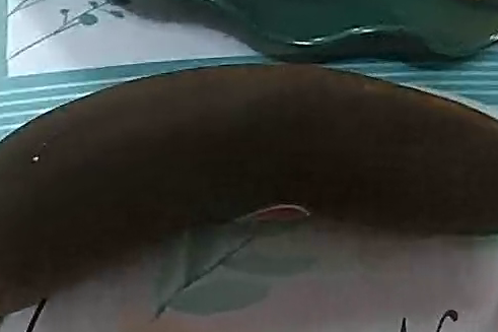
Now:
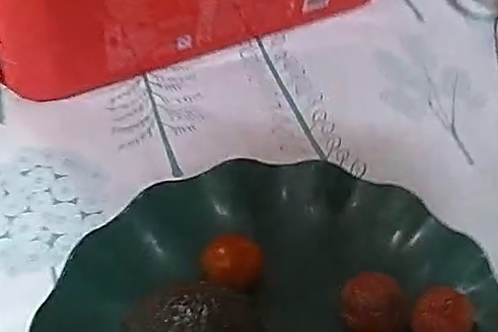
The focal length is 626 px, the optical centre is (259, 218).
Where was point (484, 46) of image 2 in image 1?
out of view
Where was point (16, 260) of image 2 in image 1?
out of view
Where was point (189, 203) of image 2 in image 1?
out of view
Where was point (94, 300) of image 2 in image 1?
out of view
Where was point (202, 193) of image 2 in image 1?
out of view
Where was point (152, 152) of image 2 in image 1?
out of view
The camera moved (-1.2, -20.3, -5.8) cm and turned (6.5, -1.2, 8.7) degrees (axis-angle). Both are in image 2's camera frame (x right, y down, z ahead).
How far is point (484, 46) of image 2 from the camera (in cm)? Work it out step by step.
Same point in image 1: out of view, so can't triangulate
Depth ≈ 44.0 cm
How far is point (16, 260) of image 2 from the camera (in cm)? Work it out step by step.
Same point in image 1: out of view, so can't triangulate
Depth ≈ 32.4 cm
